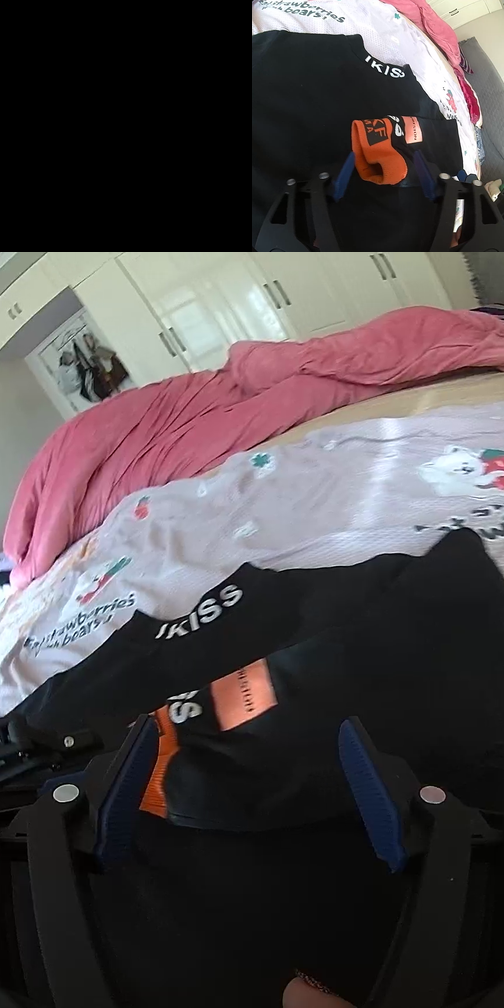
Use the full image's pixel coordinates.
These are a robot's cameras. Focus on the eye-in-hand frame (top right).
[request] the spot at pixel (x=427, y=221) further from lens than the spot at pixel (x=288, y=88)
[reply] yes
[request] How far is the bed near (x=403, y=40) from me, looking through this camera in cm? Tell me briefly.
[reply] Maybe 30.5 cm.
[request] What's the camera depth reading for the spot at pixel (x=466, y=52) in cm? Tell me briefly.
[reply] 116.8 cm.
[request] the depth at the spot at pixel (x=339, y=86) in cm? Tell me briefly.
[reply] About 13.1 cm from the camera.
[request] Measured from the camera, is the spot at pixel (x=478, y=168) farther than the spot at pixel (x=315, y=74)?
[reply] yes
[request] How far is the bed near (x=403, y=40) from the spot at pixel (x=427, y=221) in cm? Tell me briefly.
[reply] Roughly 47.5 cm.
